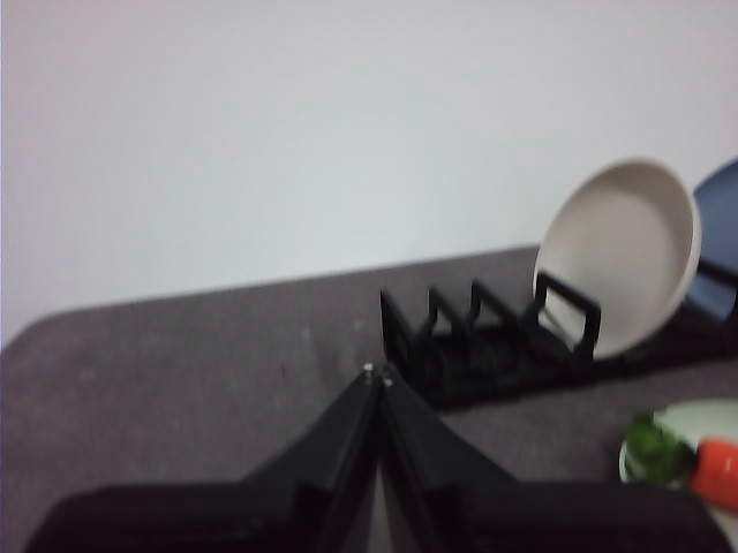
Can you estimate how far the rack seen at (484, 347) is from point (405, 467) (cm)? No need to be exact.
44 cm
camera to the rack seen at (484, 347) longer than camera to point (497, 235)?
no
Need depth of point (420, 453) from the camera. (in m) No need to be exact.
0.09 m
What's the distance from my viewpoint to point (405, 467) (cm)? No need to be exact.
9 cm
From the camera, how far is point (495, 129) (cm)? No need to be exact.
79 cm
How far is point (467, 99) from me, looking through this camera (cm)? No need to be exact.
77 cm
